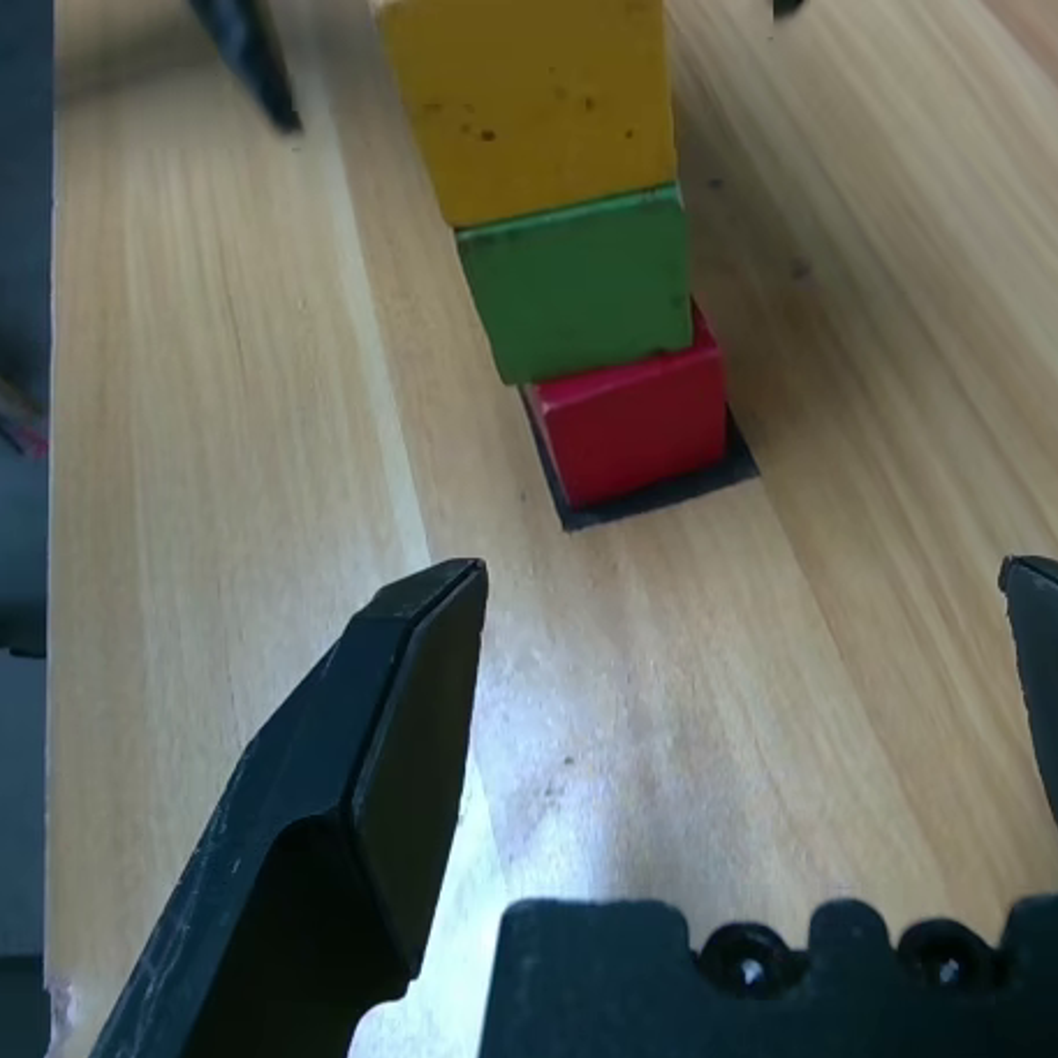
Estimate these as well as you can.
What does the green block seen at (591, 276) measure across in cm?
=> Somewhere near 4.0 cm.
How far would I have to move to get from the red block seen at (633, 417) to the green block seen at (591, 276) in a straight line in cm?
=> Roughly 3.6 cm in a straight line.
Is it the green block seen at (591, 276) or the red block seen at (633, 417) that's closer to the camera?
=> The green block sits closer.
